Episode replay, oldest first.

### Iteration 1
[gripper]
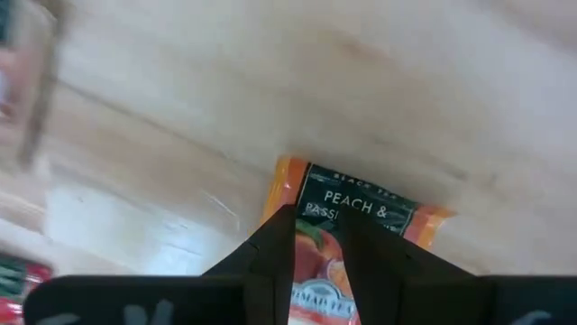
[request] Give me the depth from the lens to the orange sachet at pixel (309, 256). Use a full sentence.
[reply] Relative to the camera, the orange sachet at pixel (309, 256) sits at a depth of 111 mm.
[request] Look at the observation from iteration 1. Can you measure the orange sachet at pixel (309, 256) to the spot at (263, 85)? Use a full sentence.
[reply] The orange sachet at pixel (309, 256) and the spot at (263, 85) sit about 65 mm from each other.

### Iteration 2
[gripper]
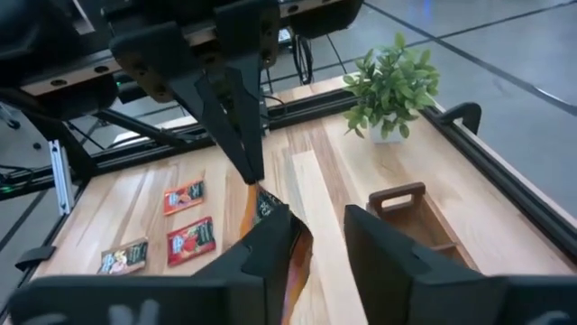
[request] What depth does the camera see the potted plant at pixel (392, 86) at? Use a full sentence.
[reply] By my estimate, the potted plant at pixel (392, 86) is 441 mm from the camera.
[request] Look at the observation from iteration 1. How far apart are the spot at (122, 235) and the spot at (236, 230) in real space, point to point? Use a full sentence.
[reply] A string stretched from the spot at (122, 235) to the spot at (236, 230) would measure 53 mm.
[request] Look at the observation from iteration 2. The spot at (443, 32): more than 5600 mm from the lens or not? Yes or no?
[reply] No.
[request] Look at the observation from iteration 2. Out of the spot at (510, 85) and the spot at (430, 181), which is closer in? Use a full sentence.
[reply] Comparing how far the spot at (510, 85) and the spot at (430, 181) are from the camera, the nearer is the spot at (430, 181).
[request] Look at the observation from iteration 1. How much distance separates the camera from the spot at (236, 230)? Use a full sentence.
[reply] Looking through the camera, the spot at (236, 230) is about 122 mm away.
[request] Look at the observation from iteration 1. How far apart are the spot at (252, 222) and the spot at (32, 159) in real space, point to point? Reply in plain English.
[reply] Straight-line distance, the spot at (252, 222) to the spot at (32, 159): 92 mm.
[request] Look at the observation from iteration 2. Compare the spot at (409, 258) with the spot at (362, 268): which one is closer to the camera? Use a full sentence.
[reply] When the spot at (409, 258) and the spot at (362, 268) are compared by distance to the camera, the closer is the spot at (409, 258).
